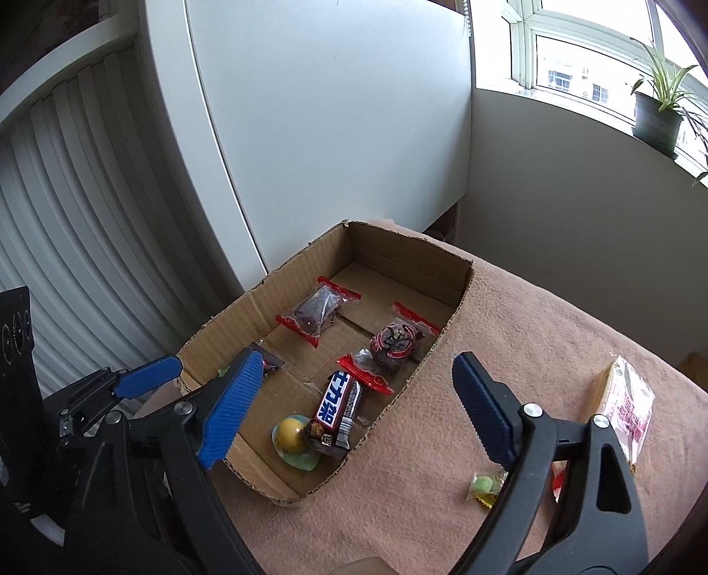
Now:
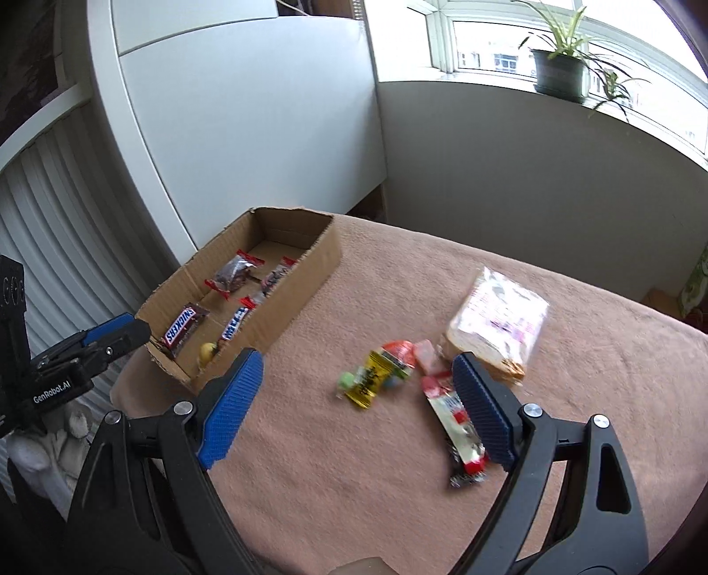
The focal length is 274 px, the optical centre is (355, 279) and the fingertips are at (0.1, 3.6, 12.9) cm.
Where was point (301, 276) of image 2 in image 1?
[440, 348]
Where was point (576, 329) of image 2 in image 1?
[662, 417]
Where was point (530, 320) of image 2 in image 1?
[644, 417]
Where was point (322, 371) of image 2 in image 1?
[449, 467]
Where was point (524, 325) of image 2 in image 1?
[640, 423]
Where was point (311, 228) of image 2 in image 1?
[434, 266]
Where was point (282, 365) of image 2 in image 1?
[399, 458]
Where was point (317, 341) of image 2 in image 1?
[442, 427]
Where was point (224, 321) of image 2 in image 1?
[306, 380]
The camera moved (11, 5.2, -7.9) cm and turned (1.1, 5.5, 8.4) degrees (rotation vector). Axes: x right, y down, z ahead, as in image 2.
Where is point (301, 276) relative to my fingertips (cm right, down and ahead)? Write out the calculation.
Match in image 1: (440, 348)
Lens distortion: small
Without the rotation = (440, 348) rotated by (-1.1, -5.5, -8.4) degrees = (422, 341)
Disparity in x = 422 - 301 = 121 px
Pixels from centre = 422 - 355 = 67 px
Depth = (focal length * move right - pixels from centre * move ahead) / disparity = (274 * 11 - 67 * (-7.9)) / 121 = (3014 - (-529.3)) / 121 = 3543.3 / 121 = 29.3 cm
Right of the camera = (x - centre x) * depth / focal length = (301 - 355) * 29.3 / 274 = -5.8 cm
Down from the camera = (y - centre y) * depth / focal length = (276 - 279) * 29.3 / 274 = -0.3 cm
Offset = (right, down, depth) - fingertips = (-5.8, -0.3, 29.3) - (0.1, 3.6, 12.9) = (-5.9, -3.9, 16.4) cm
If I closed now, would that point be between the fingertips? no
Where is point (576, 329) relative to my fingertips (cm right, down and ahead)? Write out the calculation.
Match in image 1: (662, 417)
Lens distortion: too large to triangulate
Depth ~ 22.5 cm
Right of the camera ~ 24.5 cm
Down from the camera ~ 5.6 cm
Offset = (right, down, depth) - fingertips = (24.5, 5.6, 22.5) - (0.1, 3.6, 12.9) = (24.4, 2.0, 9.6) cm
If I closed now, would that point be between the fingertips? no
